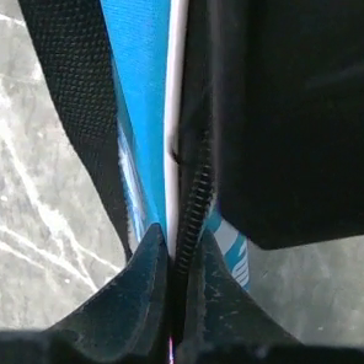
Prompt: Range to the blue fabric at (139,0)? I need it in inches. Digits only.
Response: 4.1

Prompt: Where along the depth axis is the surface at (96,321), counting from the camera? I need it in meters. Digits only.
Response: 0.084

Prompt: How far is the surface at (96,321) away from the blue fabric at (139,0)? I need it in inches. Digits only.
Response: 2.4

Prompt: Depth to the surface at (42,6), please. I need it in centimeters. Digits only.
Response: 11.6

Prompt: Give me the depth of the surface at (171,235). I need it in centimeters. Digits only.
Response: 11.5

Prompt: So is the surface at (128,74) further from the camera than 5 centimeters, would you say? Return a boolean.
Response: true

